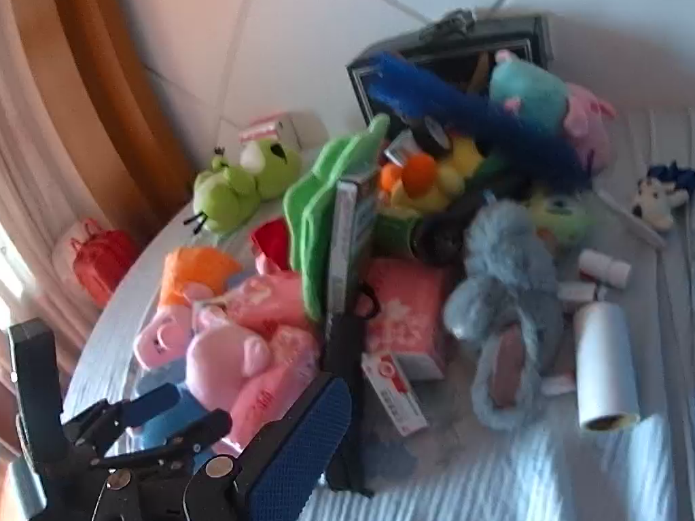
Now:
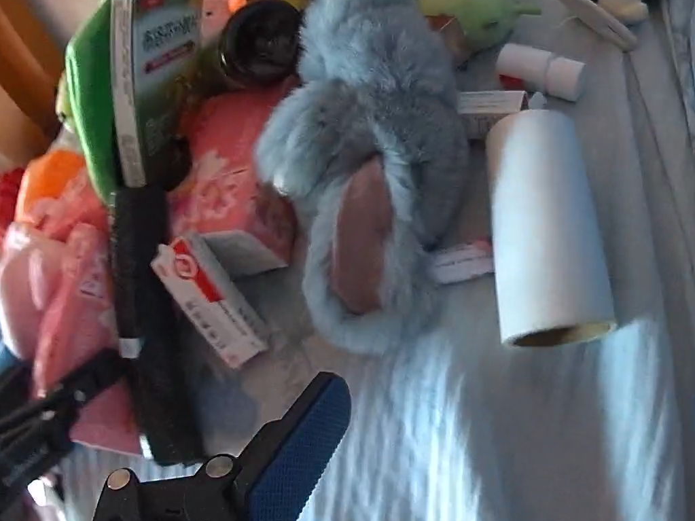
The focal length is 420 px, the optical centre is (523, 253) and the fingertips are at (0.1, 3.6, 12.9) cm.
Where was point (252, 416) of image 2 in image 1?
[409, 467]
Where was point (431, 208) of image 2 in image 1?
[544, 353]
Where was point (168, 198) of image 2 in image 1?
[367, 324]
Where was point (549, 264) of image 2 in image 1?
[606, 383]
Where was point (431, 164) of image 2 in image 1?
[546, 331]
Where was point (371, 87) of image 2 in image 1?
[516, 286]
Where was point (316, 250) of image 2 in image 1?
[482, 372]
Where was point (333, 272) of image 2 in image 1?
[492, 384]
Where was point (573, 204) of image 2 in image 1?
[619, 354]
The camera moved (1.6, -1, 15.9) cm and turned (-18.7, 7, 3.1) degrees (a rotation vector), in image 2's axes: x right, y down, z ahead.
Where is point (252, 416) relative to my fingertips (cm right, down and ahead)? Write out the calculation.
Match in image 1: (409, 467)
Lens distortion: too large to triangulate
Estimated depth ≈ 17.4 cm
Right of the camera ≈ -14.2 cm
Down from the camera ≈ 8.5 cm
Offset = (right, down, depth) - fingertips = (-14.2, 8.5, 17.4) - (0.1, 3.6, 12.9) = (-14.3, 4.9, 4.5) cm
Between the fingers? no
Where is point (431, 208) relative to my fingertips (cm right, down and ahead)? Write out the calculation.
Match in image 1: (544, 353)
Lens distortion: small
Corrected for the turn = (544, 353) rotated by (18.7, -7, -3.1) degrees = (494, 214)
Disparity in x = 494 - 431 = 63 px
Pixels from centre = 494 - 523 = -29 px
Depth = (focal length · move right - pixels from centre · move ahead) / disparity = (420 · 1.6 - (-29) · 15.9) / 63 = (672 - (-461.1)) / 63 = 1133.1 / 63 = 18.0 cm
Right of the camera = (x - centre x) · depth / focal length = (431 - 523) · 18.0 / 420 = -3.9 cm
Down from the camera = (y - centre y) · depth / focal length = (208 - 253) · 18.0 / 420 = -1.9 cm
Offset = (right, down, depth) - fingertips = (-3.9, -1.9, 18.0) - (0.1, 3.6, 12.9) = (-4.0, -5.5, 5.1) cm
Between the fingers? no
